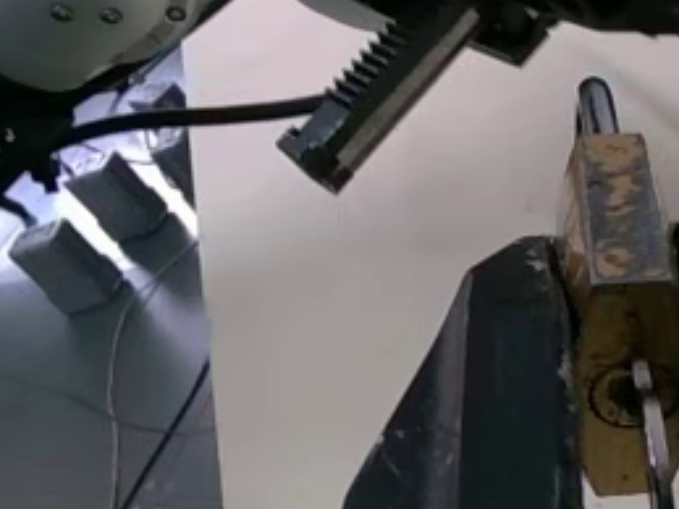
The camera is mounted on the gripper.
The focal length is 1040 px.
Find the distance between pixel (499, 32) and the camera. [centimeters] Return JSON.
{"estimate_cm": 18.6}
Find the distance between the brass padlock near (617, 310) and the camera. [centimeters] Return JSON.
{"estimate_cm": 8.3}
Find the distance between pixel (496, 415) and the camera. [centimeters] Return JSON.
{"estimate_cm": 6.9}
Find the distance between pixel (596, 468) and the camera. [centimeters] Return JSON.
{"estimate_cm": 9.0}
